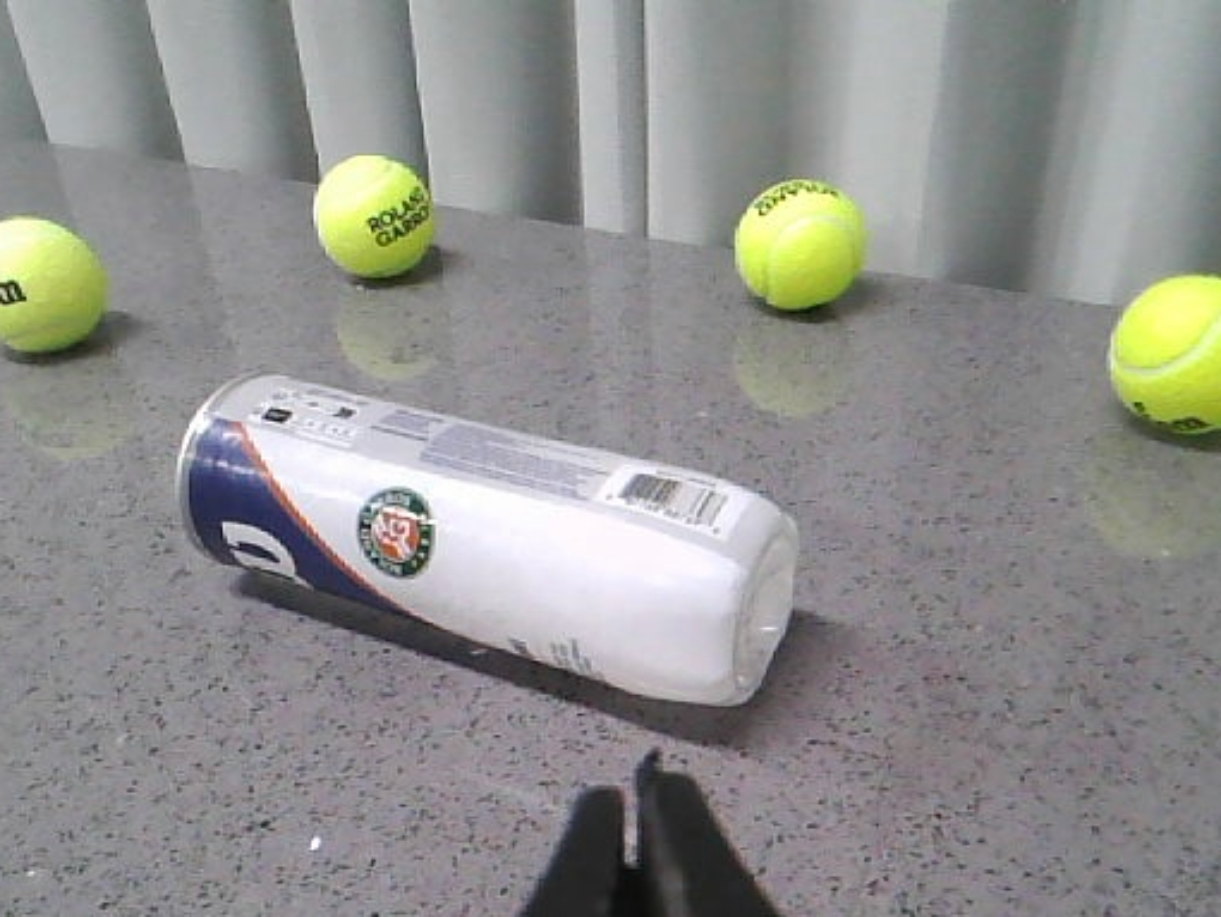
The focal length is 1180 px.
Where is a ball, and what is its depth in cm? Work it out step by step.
Location: (32, 276)
Edge pixels: (33, 219), (33, 350)
Apparent size = 350 - 219 = 131 px
Actual size: about 6.5 cm
Depth = focal length * actual size / apparent size = 1180 * 6.5 / 131 = 58.5 cm
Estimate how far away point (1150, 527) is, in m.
0.462
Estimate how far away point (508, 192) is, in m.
0.792
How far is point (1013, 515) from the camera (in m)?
0.473
